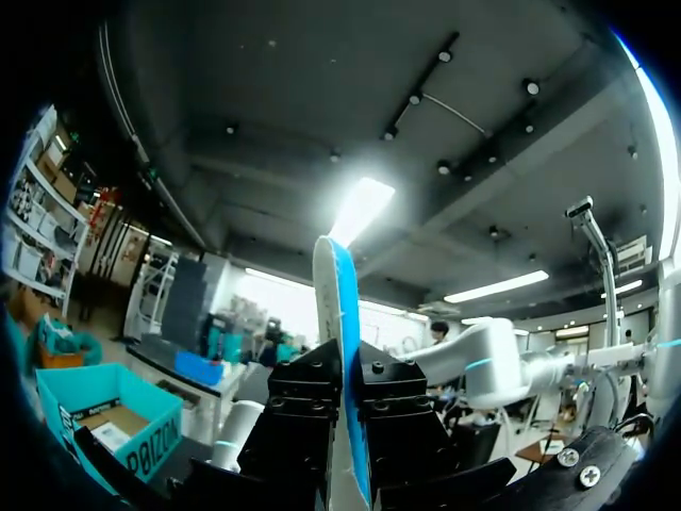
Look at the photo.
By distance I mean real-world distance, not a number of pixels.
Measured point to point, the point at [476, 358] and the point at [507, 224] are 8.7 ft apart.
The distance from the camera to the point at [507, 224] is 7.4 ft.
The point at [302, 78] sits 4.3 ft from the camera.
